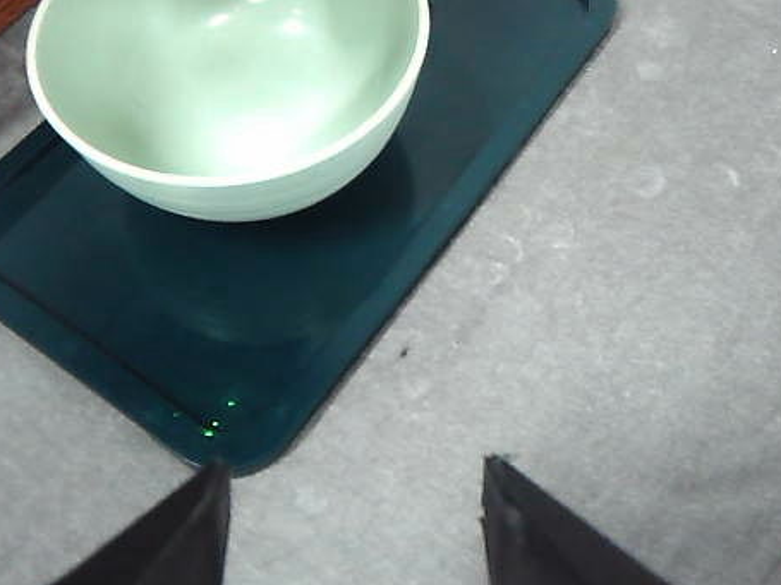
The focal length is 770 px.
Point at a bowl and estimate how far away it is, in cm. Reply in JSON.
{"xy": [229, 57], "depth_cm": 31.2}
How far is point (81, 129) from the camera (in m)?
0.260
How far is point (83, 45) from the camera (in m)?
0.276
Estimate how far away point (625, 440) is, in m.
0.255
